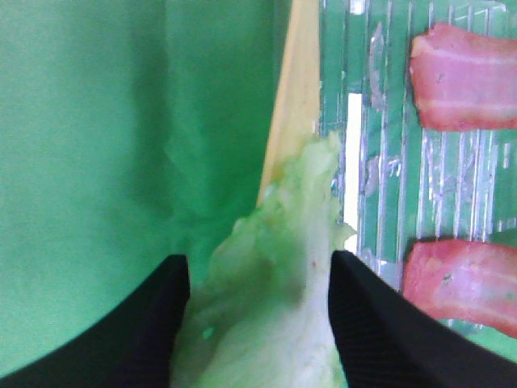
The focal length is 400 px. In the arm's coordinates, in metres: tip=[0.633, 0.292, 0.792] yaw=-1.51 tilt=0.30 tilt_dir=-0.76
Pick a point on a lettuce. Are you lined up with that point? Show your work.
Lettuce: at (255, 331)
Where the gripper would land: (256, 281)
Gap right in the picture ≈ -0.004 m
Gap up in the picture ≈ -0.010 m
Picture right, in the arm's axes = (cos(yaw), sin(yaw)) = (cos(-1.51), sin(-1.51)) = (0.061, -0.998)
Picture up, in the arm's axes = (-sin(yaw), cos(yaw)) = (0.998, 0.061)
Move = gap right × picture right + gap up × picture up = -0.004 × (0.061, -0.998) + (-0.010) × (0.998, 0.061) = (-0.010, 0.003) m
Target = tip + move = (0.633, 0.292) + (-0.010, 0.003) = (0.623, 0.295) m
Length of the move = √((-0.010)² + 0.003²) = 0.010 m
Lined up (within 0.02 m)? 0.010 < 0.02, so yes
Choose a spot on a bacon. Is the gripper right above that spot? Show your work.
Bacon: at (462, 70)
Where the gripper would land: (256, 281)
Gap right in the picture ≈ 0.115 m
Gap up in the picture ≈ 0.071 m
Picture right, in the arm's axes = (cos(yaw), sin(yaw)) = (cos(-1.51), sin(-1.51)) = (0.061, -0.998)
Picture up, in the arm's axes = (-sin(yaw), cos(yaw)) = (0.998, 0.061)
Move = gap right × picture right + gap up × picture up = 0.115 × (0.061, -0.998) + 0.071 × (0.998, 0.061) = (0.078, -0.110) m
Target = tip + move = (0.633, 0.292) + (0.078, -0.110) = (0.711, 0.182) m
Length of the move = √(0.078² + (-0.110)²) = 0.135 m
Lined up (within 0.02 m)? 0.135 ≥ 0.02, so no
